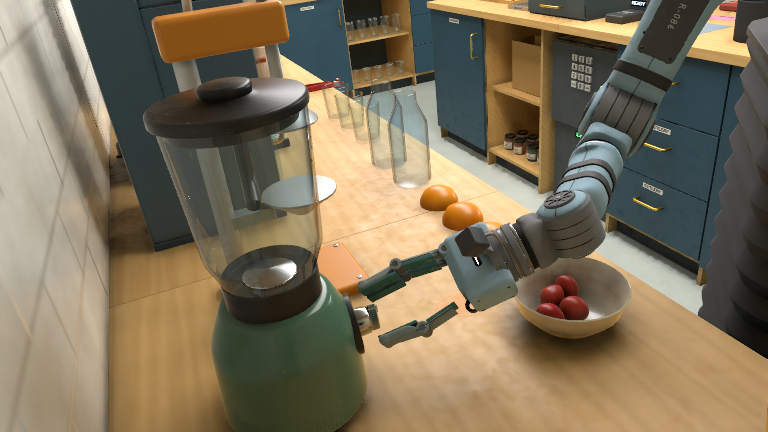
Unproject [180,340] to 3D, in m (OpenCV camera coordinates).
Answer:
(-0.287, 0.176, 0.813)

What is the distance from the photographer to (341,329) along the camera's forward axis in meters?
0.611

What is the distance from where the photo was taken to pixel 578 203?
0.612 m

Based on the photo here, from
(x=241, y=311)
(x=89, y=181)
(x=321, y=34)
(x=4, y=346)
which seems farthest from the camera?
(x=321, y=34)

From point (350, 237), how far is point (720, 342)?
58.1cm

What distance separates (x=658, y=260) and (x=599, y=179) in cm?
198.1

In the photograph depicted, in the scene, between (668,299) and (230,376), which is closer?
(230,376)

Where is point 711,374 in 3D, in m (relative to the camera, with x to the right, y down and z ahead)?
(0.371, 0.180, 0.653)

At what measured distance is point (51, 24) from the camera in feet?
3.959

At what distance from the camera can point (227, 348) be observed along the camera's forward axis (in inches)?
23.13

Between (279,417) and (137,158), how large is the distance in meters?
0.578

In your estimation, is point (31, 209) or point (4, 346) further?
point (31, 209)

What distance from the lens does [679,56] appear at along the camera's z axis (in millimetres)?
740

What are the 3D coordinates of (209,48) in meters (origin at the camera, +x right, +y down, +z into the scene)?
(-0.209, -0.200, 0.689)

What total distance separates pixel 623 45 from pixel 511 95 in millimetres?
916

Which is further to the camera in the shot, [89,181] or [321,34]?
[321,34]

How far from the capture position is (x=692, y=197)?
6.986 ft

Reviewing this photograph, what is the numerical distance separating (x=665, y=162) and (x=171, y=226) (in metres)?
1.876

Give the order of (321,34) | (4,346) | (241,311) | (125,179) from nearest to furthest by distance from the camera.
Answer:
(4,346)
(241,311)
(125,179)
(321,34)

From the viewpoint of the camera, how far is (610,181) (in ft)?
2.277

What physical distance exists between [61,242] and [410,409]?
48.2 cm

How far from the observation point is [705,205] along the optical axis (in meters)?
2.085

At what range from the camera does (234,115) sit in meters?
0.470
